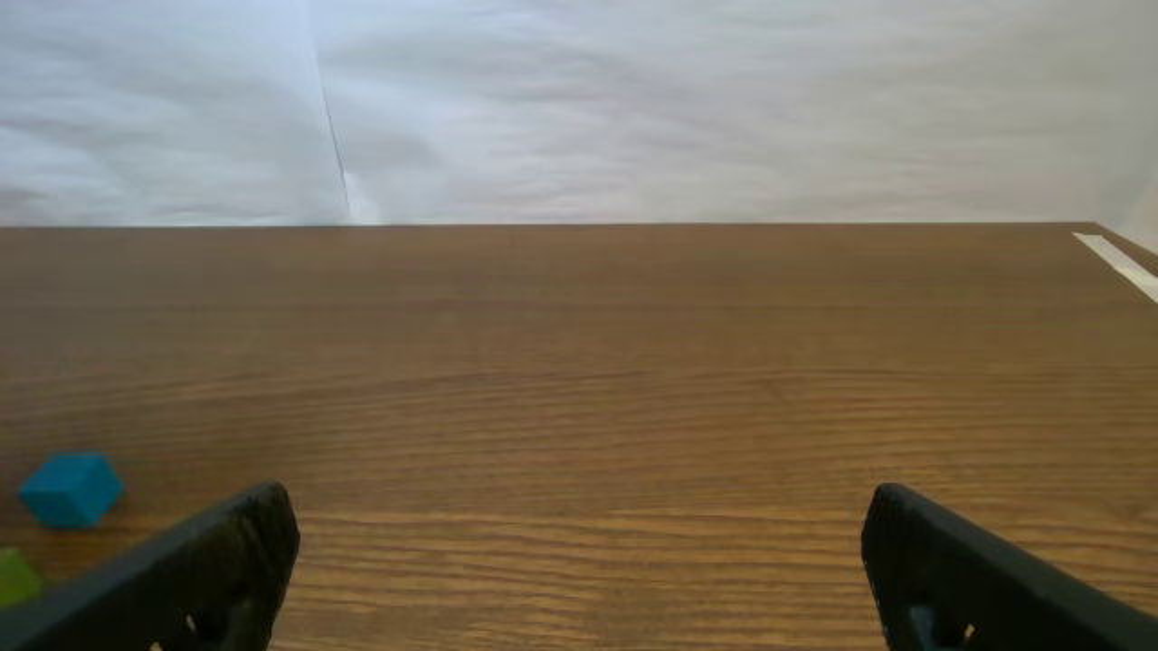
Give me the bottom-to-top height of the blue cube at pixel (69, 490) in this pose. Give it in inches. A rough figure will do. Approx. 1 inch
